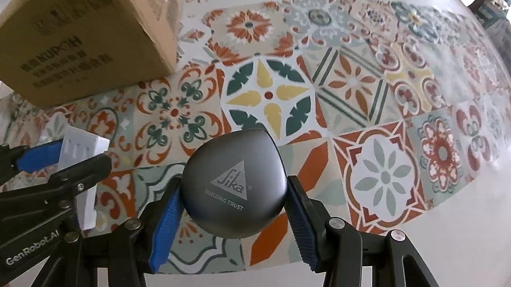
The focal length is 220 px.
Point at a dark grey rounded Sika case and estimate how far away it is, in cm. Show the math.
Location: (233, 183)
Edge pixels: (182, 201), (284, 171)
Size in pixels = √((284 − 182)² + (201 − 171)²) = 106 px
Physical size ≈ 5.1 cm
Distance from the camera = focal length × physical size ÷ size in pixels = 220 × 5.1 ÷ 106 = 10.6 cm
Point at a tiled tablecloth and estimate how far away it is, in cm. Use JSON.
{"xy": [354, 79], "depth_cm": 20.0}
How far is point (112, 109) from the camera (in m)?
0.222
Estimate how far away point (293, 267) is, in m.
0.145
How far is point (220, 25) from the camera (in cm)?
24.8
